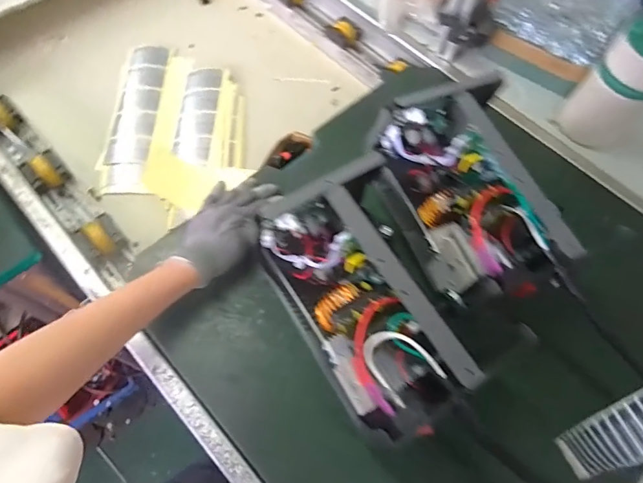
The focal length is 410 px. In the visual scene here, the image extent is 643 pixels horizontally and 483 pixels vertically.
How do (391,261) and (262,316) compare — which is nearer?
(391,261)

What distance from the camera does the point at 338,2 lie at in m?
0.80

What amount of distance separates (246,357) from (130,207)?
354 mm

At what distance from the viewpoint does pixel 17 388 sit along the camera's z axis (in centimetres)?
32.3

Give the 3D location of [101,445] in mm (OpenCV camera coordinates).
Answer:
(-600, 554, 1121)

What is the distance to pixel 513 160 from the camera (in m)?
0.43

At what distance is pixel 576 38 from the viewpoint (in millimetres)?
641

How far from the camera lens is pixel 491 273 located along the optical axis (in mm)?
392

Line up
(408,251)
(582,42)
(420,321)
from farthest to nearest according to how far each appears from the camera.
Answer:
(582,42) > (408,251) > (420,321)

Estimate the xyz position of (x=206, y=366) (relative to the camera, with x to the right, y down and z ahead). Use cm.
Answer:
(-13.0, 14.1, 46.4)

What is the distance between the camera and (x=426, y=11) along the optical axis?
72.3 cm

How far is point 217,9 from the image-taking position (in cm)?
86.4

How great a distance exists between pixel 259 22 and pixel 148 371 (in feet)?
2.35

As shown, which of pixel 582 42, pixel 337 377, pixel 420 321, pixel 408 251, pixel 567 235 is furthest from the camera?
pixel 582 42

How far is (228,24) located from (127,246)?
0.54 metres

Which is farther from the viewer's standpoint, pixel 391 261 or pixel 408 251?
pixel 408 251

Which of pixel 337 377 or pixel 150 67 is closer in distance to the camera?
pixel 337 377

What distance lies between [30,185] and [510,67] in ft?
2.44

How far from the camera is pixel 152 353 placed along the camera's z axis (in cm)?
46.9

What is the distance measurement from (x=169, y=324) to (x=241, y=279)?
0.10 metres

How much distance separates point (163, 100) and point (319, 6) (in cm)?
35.7

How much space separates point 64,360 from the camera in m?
0.35

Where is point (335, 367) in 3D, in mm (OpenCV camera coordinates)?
(15, 137, 447)
